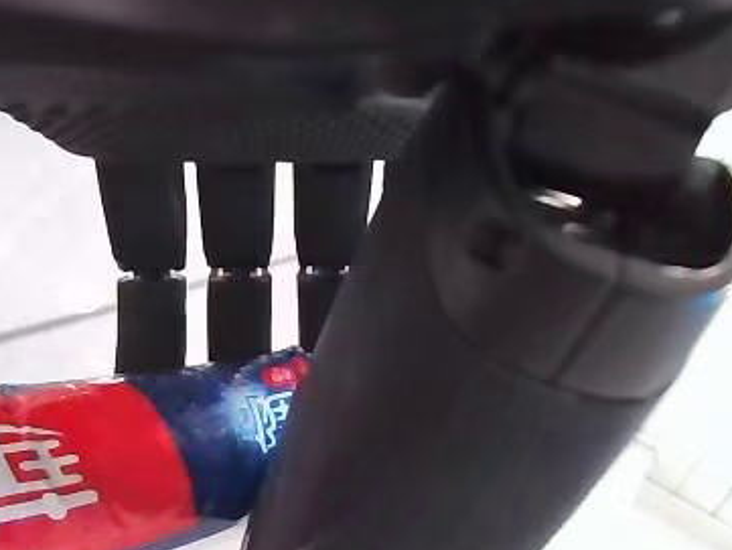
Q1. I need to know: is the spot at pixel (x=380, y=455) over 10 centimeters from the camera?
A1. nope

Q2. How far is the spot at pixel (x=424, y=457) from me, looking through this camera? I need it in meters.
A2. 0.062 meters

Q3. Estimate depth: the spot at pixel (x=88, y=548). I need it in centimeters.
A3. 7.4 centimeters

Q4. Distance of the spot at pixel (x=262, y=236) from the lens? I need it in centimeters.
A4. 13.2 centimeters

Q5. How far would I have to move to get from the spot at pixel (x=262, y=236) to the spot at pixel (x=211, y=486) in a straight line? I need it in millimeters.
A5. 61 millimeters

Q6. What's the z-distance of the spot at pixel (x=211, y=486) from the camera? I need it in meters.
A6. 0.087 meters

